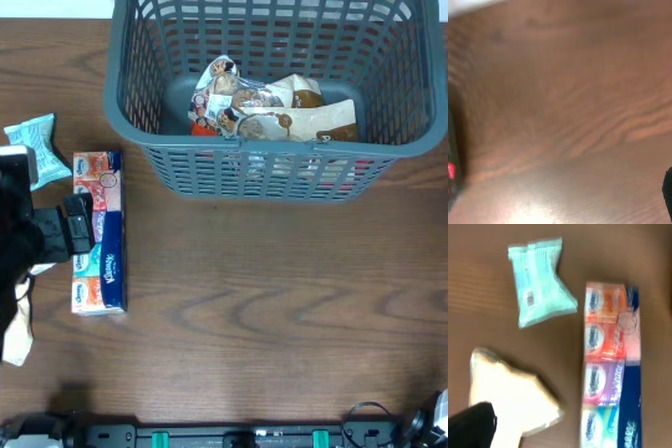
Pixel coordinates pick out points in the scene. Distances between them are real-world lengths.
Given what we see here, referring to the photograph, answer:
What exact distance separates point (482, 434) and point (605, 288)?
258 mm

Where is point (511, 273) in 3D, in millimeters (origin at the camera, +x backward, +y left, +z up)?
(-391, 76, 100)

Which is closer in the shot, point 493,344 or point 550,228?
point 493,344

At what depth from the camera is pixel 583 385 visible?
278mm

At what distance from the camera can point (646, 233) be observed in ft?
1.310

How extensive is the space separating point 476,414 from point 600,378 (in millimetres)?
200

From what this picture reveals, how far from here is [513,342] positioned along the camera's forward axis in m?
0.356

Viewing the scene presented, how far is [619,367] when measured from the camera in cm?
27.6

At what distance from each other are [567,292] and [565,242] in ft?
0.381

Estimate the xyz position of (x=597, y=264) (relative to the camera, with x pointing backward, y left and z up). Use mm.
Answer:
(-386, -64, 121)

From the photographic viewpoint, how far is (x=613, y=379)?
0.271 meters

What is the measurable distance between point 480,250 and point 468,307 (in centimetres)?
10.2

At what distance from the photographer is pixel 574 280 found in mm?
380

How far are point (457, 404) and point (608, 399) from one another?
0.203 metres

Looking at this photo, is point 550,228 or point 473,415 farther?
point 550,228

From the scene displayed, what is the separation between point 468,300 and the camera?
0.382m

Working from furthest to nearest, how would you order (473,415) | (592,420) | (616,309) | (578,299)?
1. (578,299)
2. (616,309)
3. (592,420)
4. (473,415)

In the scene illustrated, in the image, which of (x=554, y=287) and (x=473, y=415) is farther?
(x=554, y=287)

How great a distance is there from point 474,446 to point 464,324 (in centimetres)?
30.2

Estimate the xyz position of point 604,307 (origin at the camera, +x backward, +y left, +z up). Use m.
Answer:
(-0.303, -0.060, 0.038)

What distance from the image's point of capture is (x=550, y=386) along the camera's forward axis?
1.092 feet

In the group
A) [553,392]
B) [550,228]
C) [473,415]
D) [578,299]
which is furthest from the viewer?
[550,228]

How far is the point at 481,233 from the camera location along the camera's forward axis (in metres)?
0.418
